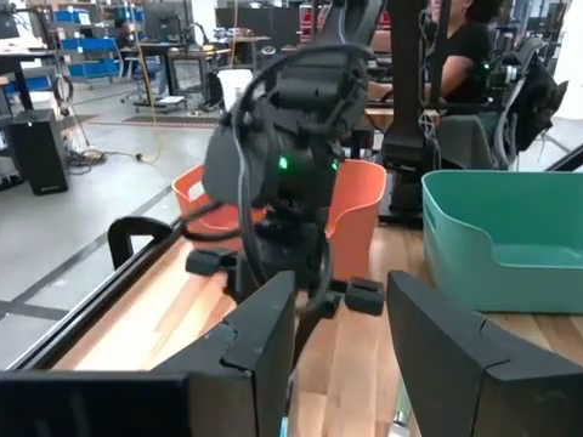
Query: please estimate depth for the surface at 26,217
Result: 2.89 meters
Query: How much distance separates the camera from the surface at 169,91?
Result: 5.75 meters
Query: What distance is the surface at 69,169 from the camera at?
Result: 3.85 meters
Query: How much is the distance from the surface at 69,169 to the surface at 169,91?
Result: 2.36 meters
